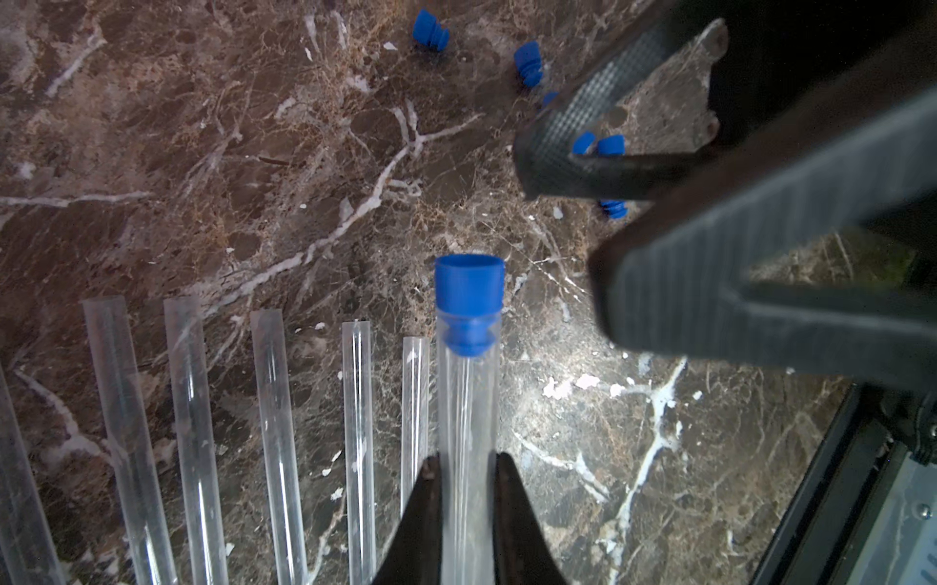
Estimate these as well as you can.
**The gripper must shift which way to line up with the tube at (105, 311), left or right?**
Should be left.

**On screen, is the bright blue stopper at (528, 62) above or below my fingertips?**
In the picture, the bright blue stopper at (528, 62) is above the fingertips.

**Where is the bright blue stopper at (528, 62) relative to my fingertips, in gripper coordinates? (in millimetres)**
Shift 43 millimetres right, 113 millimetres up and 186 millimetres forward.

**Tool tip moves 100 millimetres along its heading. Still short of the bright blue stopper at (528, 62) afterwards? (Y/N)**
Y

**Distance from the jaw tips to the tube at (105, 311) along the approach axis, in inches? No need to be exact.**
About 3 inches.

